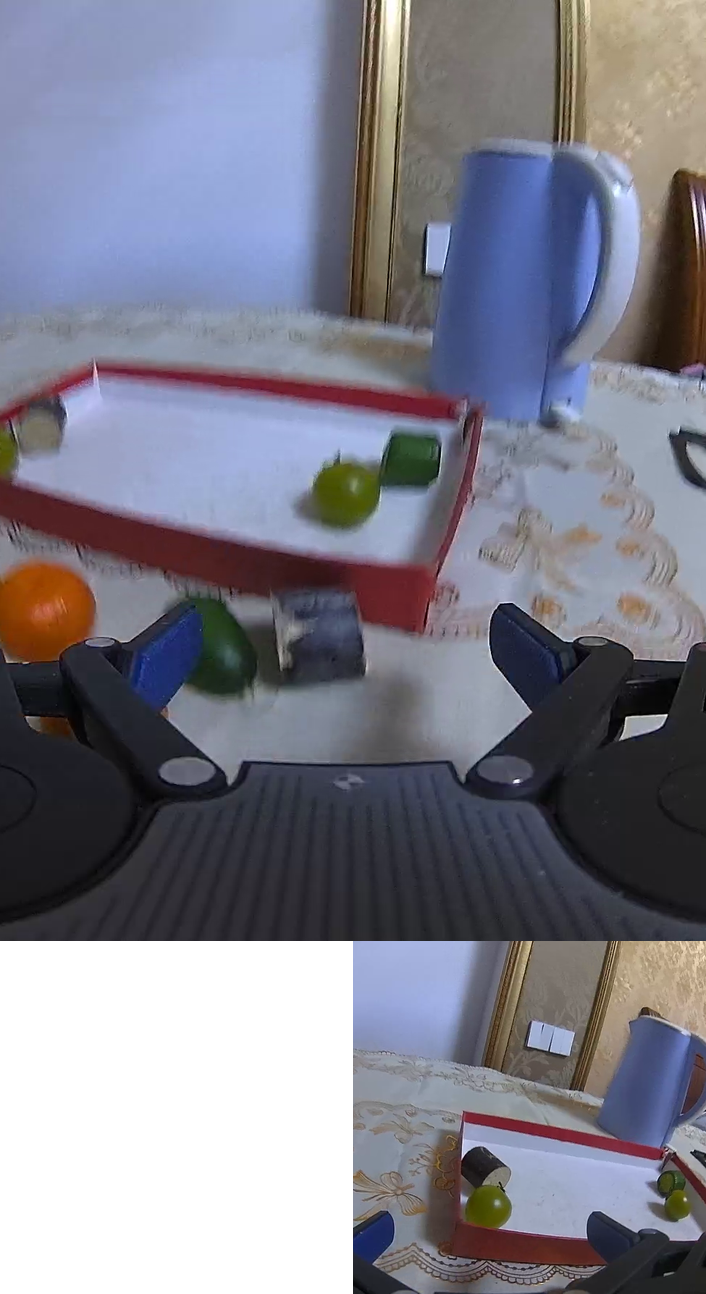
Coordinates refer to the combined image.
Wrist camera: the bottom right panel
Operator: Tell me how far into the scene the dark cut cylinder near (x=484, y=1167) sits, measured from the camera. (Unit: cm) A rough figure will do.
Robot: Approximately 25 centimetres.
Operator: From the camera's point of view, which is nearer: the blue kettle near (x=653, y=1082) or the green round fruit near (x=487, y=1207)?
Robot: The green round fruit.
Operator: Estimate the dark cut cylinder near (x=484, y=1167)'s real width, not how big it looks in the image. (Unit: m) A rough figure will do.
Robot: Approximately 0.05 metres.
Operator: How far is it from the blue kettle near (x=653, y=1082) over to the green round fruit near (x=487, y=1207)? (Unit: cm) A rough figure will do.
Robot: Approximately 39 centimetres.
